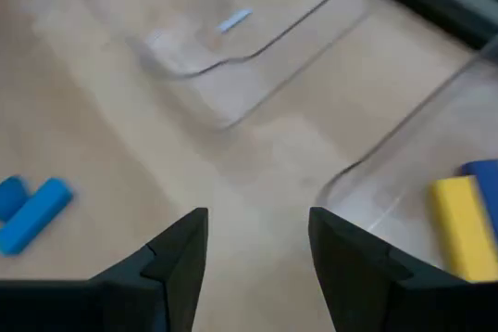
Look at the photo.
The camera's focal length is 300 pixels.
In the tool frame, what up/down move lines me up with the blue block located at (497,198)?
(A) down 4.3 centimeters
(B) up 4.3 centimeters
(A) down 4.3 centimeters

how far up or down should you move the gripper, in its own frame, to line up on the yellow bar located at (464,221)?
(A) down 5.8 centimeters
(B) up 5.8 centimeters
(A) down 5.8 centimeters

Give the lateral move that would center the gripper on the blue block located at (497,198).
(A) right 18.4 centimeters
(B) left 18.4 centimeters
(A) right 18.4 centimeters

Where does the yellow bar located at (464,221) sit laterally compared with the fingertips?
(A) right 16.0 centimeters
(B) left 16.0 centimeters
(A) right 16.0 centimeters

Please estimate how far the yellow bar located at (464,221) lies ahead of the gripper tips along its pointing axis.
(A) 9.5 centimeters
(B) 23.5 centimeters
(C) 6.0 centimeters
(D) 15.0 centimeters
(A) 9.5 centimeters

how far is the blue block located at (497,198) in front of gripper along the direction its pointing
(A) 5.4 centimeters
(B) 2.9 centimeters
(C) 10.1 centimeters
(C) 10.1 centimeters

